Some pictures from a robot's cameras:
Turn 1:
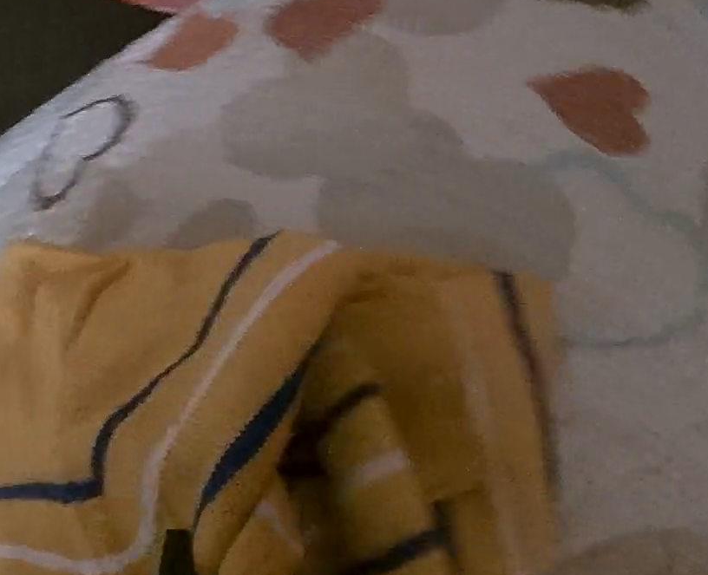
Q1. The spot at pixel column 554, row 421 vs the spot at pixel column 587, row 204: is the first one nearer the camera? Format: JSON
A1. {"result": true}

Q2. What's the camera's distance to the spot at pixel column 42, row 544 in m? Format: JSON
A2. {"result_m": 0.131}

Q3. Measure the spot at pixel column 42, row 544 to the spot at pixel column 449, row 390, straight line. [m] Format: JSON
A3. {"result_m": 0.139}

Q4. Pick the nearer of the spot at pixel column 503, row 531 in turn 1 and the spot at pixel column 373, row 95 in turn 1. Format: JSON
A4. {"result": "spot at pixel column 503, row 531 in turn 1"}

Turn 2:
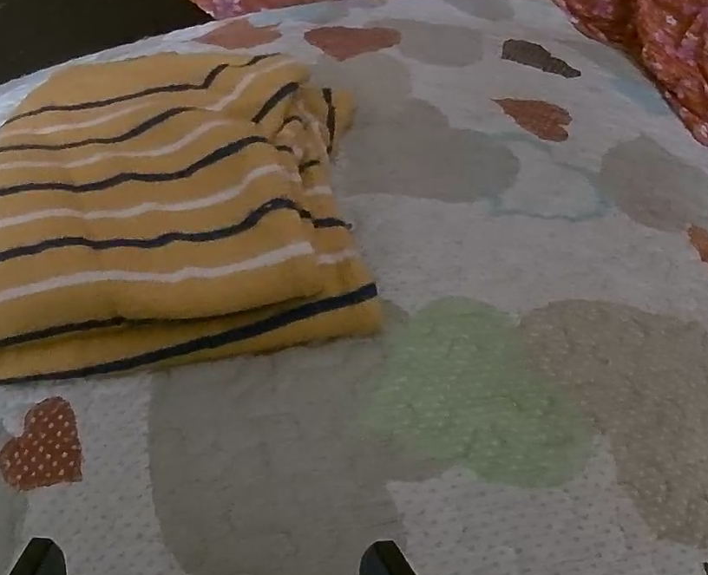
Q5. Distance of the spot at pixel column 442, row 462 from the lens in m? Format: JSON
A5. {"result_m": 0.187}

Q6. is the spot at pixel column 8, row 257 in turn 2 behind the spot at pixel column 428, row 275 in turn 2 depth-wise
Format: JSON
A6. {"result": false}

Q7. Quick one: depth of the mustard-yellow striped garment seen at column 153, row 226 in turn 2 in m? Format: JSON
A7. {"result_m": 0.214}

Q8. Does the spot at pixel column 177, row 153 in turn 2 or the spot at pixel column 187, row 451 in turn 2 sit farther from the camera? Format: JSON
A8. {"result": "spot at pixel column 177, row 153 in turn 2"}

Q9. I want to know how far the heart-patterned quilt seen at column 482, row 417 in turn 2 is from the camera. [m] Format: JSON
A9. {"result_m": 0.202}

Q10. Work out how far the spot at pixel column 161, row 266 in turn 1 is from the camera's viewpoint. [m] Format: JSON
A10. {"result_m": 0.184}

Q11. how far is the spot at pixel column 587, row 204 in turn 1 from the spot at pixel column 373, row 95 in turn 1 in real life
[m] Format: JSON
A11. {"result_m": 0.127}

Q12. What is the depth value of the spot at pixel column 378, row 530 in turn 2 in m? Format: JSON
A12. {"result_m": 0.167}

